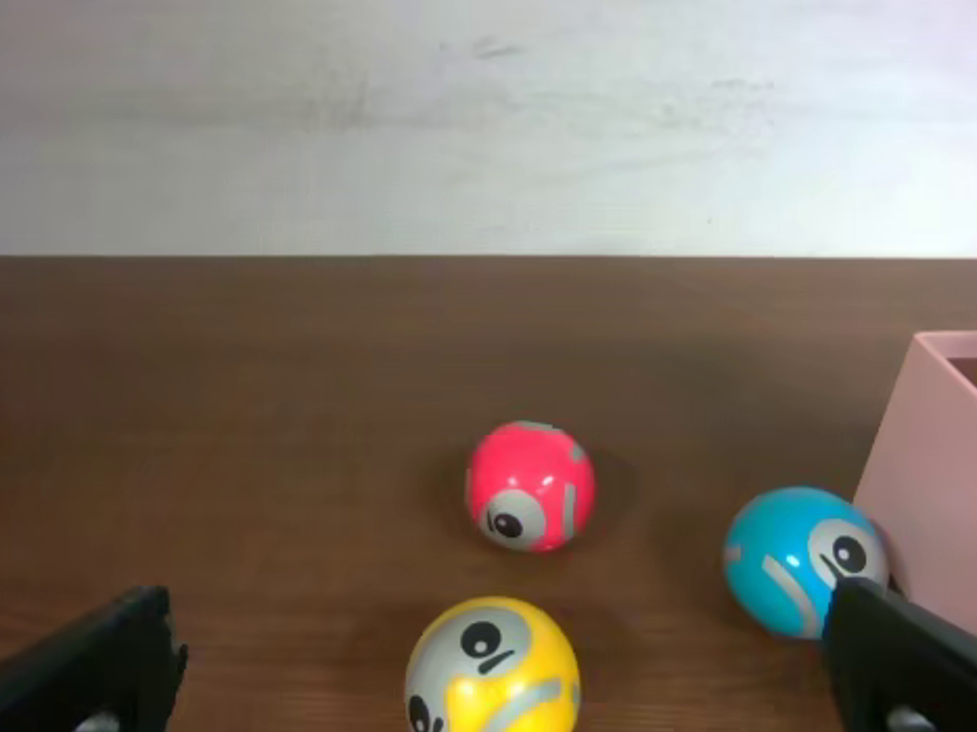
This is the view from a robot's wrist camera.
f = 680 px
From the image, the width of the red ball at pixel column 532, row 473 is estimated at 0.055 metres.
